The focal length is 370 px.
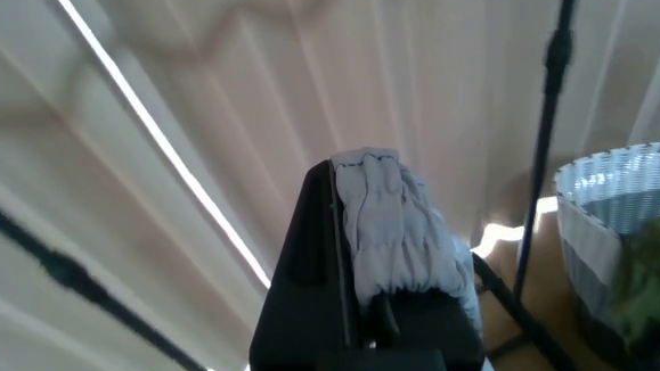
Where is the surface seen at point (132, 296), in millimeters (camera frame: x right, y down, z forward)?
(-405, 228, 746)

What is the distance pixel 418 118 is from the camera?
2.722 feet

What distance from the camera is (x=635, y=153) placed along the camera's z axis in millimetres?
825

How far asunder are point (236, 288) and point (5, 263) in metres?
0.45

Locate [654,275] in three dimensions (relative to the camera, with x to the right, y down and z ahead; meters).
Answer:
(0.511, 0.143, 0.603)

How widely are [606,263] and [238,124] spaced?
2.471 ft

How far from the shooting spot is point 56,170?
1.859 ft

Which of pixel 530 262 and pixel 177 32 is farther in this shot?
pixel 530 262

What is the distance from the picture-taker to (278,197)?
2.616ft

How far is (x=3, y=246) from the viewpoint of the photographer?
60.5 centimetres

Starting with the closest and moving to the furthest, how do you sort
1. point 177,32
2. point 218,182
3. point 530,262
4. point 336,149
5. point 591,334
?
point 177,32 → point 218,182 → point 336,149 → point 591,334 → point 530,262

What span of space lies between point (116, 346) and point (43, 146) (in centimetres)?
53.8

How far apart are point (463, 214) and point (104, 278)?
2.997ft

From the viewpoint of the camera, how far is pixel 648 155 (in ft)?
2.70

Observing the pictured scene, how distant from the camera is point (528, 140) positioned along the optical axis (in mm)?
999

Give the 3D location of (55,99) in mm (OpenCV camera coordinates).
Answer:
(-400, -126, 526)

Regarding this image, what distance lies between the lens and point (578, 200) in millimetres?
897

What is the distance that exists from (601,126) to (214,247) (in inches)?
43.86

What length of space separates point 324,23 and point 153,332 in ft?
1.87

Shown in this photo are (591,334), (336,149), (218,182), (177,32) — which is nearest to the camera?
(177,32)

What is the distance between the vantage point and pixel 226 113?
2.131 ft

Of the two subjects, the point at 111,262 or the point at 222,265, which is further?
the point at 222,265

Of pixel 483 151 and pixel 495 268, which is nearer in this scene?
pixel 483 151
